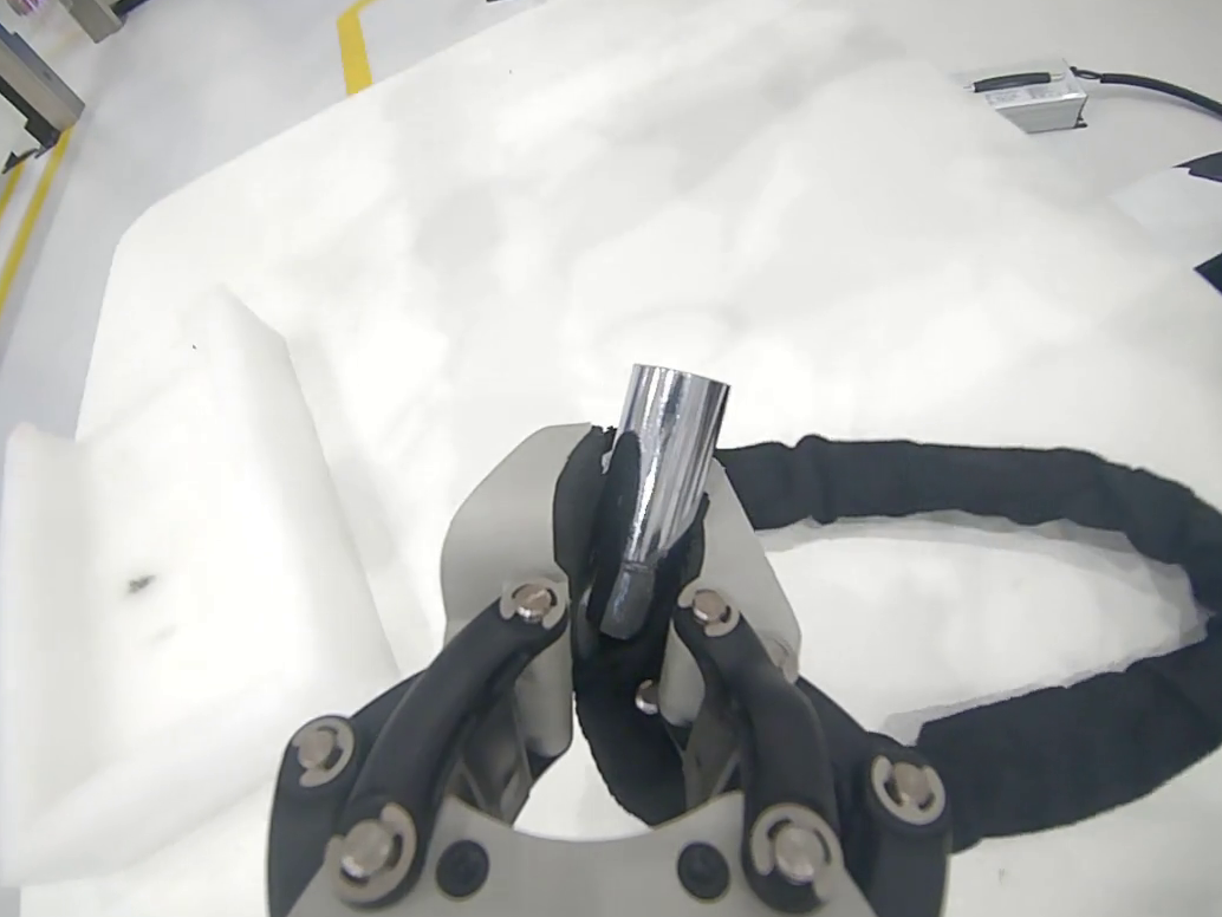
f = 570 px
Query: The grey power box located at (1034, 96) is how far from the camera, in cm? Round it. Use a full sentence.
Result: The depth of the grey power box located at (1034, 96) is 102 centimetres.
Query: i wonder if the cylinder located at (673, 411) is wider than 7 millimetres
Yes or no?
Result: Yes.
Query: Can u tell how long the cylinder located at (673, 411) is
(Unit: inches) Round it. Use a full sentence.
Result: The real-world length of the cylinder located at (673, 411) comes to approximately 2 inches.
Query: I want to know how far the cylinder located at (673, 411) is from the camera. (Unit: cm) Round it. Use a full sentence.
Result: The estimated depth of the cylinder located at (673, 411) from the camera is 10 centimetres.
